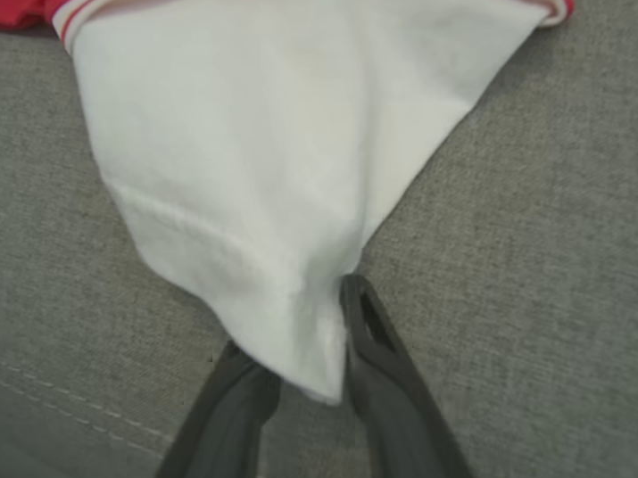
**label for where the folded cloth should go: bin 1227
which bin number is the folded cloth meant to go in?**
the folded cloth should go in bin 1227.

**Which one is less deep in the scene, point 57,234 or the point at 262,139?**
point at 262,139

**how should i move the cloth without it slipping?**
pinch it firmly and lift it slowly so it doesn't slide out of your grip.

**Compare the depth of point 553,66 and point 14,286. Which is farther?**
point 14,286

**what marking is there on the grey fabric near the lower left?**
lines of stitching

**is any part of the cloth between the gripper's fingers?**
yes, one corner is

